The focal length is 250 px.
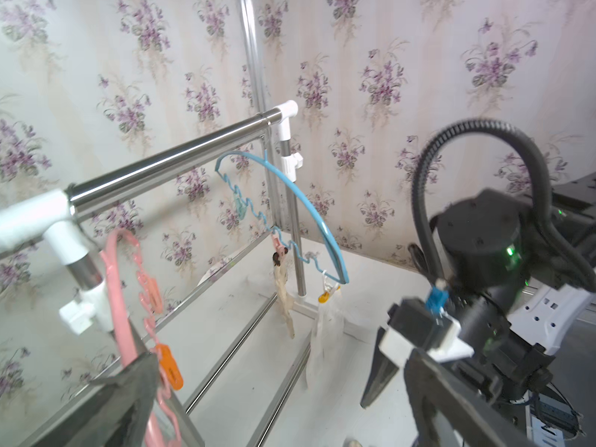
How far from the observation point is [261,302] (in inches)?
29.43

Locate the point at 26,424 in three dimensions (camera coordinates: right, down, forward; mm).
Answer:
(-577, 401, 500)

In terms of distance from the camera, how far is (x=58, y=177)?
479 mm

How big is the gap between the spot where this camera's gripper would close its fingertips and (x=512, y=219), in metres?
0.223

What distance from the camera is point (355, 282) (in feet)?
2.558

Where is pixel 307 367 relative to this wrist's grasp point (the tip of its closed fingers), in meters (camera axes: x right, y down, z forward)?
(0.026, 0.253, 0.473)

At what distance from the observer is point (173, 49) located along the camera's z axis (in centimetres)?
62.7

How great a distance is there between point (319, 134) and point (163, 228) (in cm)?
57.0

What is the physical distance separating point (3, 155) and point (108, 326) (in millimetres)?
427

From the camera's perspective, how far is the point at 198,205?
0.796 m

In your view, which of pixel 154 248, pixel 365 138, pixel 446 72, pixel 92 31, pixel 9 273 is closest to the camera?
pixel 9 273

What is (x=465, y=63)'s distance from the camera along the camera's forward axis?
585mm

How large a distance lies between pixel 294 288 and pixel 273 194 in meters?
0.422

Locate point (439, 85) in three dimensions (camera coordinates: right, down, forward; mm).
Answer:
(339, -314, 627)

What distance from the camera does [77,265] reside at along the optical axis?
0.215 meters

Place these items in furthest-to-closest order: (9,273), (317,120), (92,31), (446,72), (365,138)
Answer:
(317,120) > (365,138) > (446,72) > (92,31) > (9,273)

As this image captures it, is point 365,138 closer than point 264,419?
No

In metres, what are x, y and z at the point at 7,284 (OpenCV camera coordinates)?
(-0.560, 0.109, 0.447)

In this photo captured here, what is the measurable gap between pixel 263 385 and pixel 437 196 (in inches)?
25.78

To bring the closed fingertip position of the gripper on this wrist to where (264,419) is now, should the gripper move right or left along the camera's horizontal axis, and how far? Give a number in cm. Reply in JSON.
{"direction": "left", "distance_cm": 6.2}

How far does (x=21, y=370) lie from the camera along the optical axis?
1.595ft

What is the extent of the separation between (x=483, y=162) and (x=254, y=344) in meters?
0.712

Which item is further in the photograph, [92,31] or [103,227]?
[103,227]

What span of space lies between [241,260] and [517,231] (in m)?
0.811

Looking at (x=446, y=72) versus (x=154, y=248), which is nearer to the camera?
(x=446, y=72)

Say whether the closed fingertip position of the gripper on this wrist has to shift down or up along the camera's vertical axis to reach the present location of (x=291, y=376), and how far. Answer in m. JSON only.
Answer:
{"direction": "down", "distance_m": 0.269}

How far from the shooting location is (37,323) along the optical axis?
0.499 m
